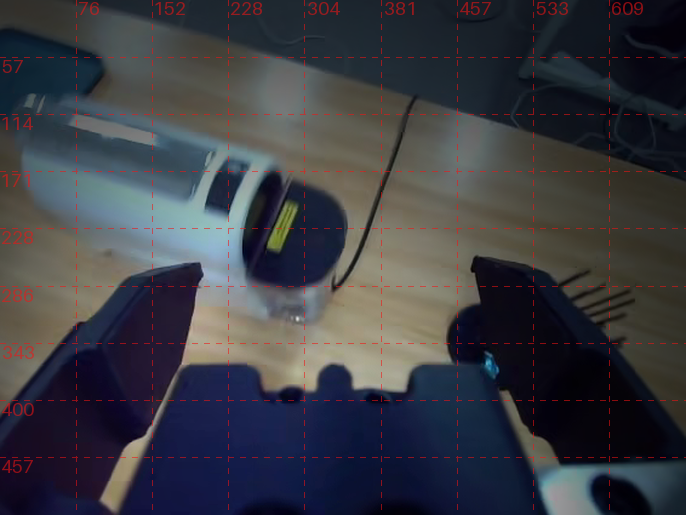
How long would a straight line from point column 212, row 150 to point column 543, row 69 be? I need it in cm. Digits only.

180.9

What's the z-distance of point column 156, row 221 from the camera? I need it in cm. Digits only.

28.1

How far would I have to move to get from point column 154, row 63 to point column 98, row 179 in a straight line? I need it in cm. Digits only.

42.9

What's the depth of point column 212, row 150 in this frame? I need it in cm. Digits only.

28.6

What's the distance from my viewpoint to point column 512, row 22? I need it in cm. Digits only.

181.2

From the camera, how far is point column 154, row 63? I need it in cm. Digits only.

60.1

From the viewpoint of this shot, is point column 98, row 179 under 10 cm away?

nope

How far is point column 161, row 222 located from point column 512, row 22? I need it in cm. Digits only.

211.0

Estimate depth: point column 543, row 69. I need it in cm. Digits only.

162.9

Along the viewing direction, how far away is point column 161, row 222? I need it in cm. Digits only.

28.0

